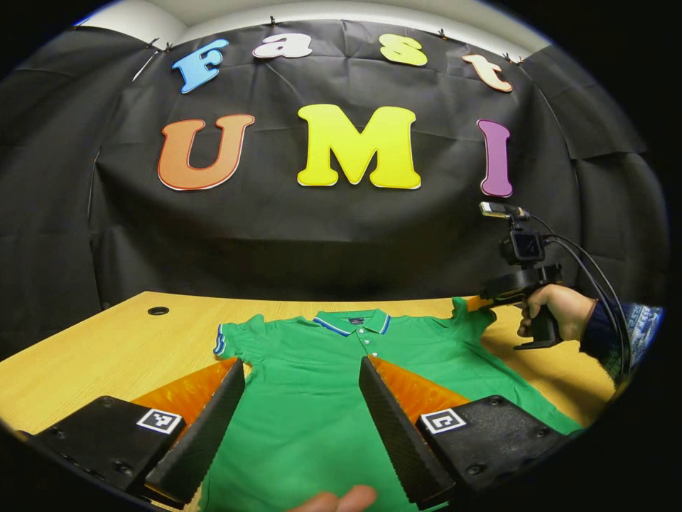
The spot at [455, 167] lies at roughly 600 millimeters from the camera.
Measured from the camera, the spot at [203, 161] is 517 millimeters away.
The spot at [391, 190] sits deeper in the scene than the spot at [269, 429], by 444 millimeters.
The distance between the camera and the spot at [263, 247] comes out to 587 millimeters.
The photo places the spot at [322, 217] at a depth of 594 millimeters.
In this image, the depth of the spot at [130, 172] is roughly 451 millimeters.
